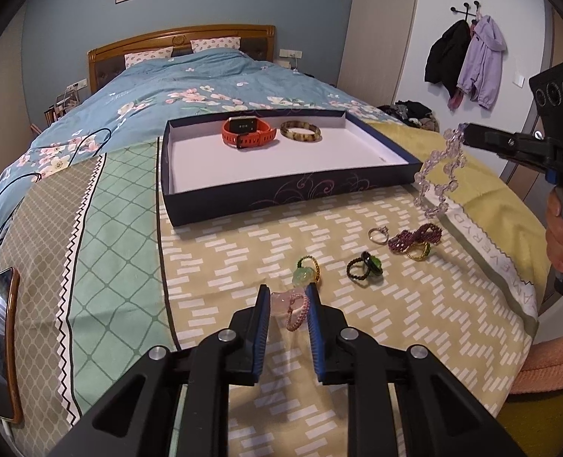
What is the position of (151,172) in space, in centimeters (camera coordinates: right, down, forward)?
(-14.9, -6.5, 23.1)

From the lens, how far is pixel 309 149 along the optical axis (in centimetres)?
29.3

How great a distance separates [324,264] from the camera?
16.6 centimetres

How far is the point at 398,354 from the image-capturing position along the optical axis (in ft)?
0.23

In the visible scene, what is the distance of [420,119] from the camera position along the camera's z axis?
4.565 feet

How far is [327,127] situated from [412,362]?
0.38 m

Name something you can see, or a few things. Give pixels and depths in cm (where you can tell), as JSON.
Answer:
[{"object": "yellow patterned cloth", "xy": [384, 314], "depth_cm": 14.0}, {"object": "purple beaded bracelet", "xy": [415, 237]}, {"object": "bangle", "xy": [300, 131]}, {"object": "dark green ring", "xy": [365, 266]}, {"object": "pale green ring", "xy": [306, 272]}, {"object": "clear bead bracelet", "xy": [440, 174]}]

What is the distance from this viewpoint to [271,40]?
1.70m

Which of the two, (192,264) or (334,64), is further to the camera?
(334,64)

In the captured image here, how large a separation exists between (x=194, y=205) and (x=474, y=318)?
25.3 cm

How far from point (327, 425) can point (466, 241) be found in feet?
0.78

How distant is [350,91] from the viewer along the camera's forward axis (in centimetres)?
219.9

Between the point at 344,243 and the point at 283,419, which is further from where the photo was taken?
the point at 344,243

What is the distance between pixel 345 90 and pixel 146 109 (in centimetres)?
244.6

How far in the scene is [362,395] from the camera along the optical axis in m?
0.05

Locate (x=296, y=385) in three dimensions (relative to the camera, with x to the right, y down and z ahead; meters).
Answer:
(0.008, 0.085, 0.104)

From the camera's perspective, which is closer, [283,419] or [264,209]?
[283,419]

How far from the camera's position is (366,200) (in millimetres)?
231
